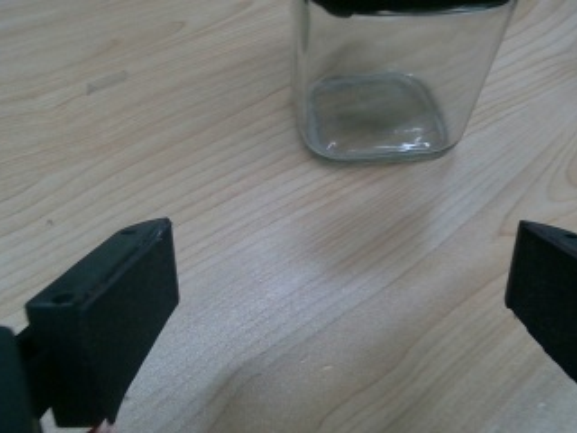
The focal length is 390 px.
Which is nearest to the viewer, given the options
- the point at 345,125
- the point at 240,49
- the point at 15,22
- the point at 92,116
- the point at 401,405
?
the point at 401,405

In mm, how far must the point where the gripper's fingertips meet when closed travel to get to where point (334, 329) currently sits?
31

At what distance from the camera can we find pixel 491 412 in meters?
0.107

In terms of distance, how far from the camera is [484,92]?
0.197 meters

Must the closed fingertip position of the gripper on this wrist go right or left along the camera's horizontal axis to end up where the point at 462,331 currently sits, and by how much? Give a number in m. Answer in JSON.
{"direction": "right", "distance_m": 0.040}

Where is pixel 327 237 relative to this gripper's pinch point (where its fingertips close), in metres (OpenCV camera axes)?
(-0.001, 0.001, 0.033)

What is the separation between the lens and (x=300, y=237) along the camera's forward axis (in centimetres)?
14.5

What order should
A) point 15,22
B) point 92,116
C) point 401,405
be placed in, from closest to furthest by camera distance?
point 401,405
point 92,116
point 15,22

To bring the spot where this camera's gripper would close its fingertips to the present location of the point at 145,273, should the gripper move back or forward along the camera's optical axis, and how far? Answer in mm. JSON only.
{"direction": "back", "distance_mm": 33}

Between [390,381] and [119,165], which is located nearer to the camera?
[390,381]

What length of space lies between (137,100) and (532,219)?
0.616 ft

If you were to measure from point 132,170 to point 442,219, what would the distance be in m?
0.129

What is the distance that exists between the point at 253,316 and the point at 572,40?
0.823 ft

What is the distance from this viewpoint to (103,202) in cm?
15.8

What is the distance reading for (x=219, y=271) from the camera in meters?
0.137

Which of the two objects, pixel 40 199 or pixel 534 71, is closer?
pixel 40 199

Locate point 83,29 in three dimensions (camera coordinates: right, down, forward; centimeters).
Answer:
(-12.6, -11.5, 24.3)

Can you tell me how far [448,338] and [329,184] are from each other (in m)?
0.073

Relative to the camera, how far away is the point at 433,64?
14.3 centimetres

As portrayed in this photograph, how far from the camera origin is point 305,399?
0.111 metres

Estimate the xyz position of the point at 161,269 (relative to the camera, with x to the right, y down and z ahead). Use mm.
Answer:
(-28, 12, 86)

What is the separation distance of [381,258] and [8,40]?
9.92 inches

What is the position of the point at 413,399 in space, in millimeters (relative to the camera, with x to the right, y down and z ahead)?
(36, 52, 109)

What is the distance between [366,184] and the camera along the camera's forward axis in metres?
0.160

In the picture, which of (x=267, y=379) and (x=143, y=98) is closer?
(x=267, y=379)

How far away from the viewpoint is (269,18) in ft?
0.812

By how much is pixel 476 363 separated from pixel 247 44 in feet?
0.663
